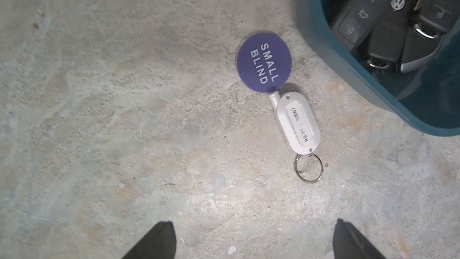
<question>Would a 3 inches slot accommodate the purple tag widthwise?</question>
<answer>Yes.</answer>
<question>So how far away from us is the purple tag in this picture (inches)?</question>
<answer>7.4 inches.</answer>
